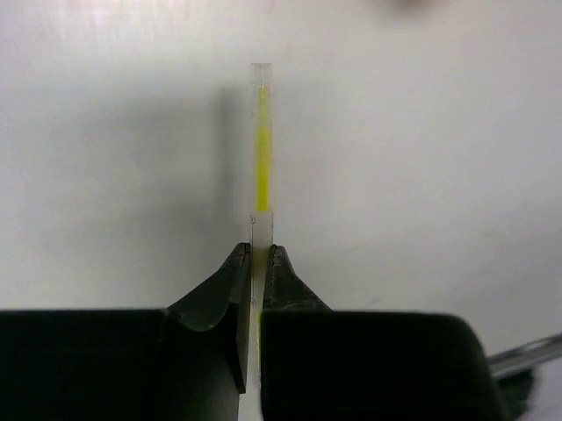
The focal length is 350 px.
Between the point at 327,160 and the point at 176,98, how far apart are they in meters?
0.086

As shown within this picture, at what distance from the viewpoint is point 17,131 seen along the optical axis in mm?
147

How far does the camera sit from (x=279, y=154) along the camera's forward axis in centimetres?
18.4

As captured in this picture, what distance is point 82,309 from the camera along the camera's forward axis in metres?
0.192

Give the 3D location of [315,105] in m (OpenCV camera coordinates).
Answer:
(0.021, -0.056, 0.179)

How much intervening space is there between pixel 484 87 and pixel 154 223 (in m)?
0.205

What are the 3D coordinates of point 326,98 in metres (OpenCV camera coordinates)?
(0.027, -0.060, 0.179)

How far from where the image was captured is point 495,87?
8.04 inches

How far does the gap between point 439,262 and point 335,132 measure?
0.441ft

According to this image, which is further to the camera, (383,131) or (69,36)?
(383,131)

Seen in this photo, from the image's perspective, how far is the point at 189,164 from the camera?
17.3 cm

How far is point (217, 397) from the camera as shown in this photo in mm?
67

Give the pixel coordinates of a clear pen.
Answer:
(261, 149)

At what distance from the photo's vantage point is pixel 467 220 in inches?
9.51

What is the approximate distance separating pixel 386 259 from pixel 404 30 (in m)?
0.139

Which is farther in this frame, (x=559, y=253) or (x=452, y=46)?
(x=559, y=253)

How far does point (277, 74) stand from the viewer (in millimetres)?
167

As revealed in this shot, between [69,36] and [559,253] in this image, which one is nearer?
[69,36]
